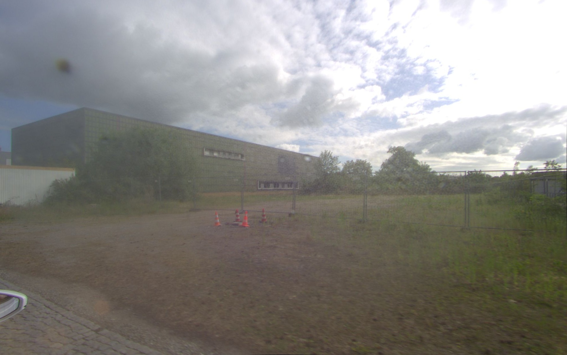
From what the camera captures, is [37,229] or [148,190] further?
[148,190]

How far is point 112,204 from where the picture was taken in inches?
722

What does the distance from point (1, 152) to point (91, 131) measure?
4283cm

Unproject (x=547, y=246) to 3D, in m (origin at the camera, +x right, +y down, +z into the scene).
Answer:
(6.42, 1.48, 7.07)

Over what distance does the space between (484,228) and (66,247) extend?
513 inches

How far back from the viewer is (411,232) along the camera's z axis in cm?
881

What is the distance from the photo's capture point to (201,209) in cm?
1785

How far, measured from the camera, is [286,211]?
16581mm

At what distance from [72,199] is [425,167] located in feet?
236

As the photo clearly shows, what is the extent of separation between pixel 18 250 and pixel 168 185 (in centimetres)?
1857

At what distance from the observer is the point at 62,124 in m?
36.9

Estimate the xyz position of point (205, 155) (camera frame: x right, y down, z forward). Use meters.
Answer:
(-13.32, -4.42, 49.23)

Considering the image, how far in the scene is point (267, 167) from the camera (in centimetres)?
6529

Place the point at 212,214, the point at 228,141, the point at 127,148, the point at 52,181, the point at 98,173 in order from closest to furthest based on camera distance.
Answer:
1. the point at 212,214
2. the point at 52,181
3. the point at 98,173
4. the point at 127,148
5. the point at 228,141

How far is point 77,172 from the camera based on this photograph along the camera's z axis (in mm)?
20808

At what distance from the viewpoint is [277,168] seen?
68.4 m

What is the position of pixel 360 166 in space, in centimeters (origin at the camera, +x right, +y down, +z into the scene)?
(2050, -416, 7739)

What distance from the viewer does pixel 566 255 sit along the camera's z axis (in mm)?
5720

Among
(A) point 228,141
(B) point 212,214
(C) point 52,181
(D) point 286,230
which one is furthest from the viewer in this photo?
(A) point 228,141

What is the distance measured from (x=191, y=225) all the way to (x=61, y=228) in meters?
4.65

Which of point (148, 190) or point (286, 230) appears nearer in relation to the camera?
point (286, 230)

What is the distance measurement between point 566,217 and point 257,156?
54466 millimetres
